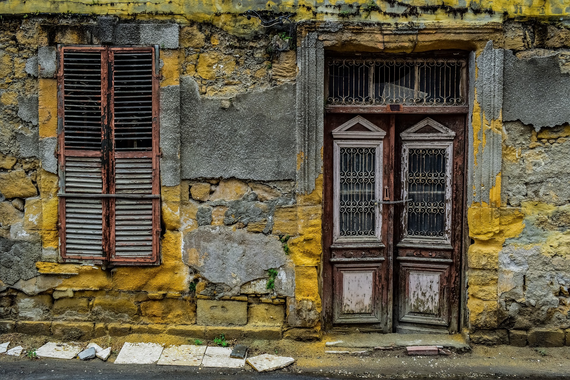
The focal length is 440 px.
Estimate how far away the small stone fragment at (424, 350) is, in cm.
405.1
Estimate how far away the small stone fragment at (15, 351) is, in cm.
393.9
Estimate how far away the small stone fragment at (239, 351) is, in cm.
394.9
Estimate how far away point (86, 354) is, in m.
3.90
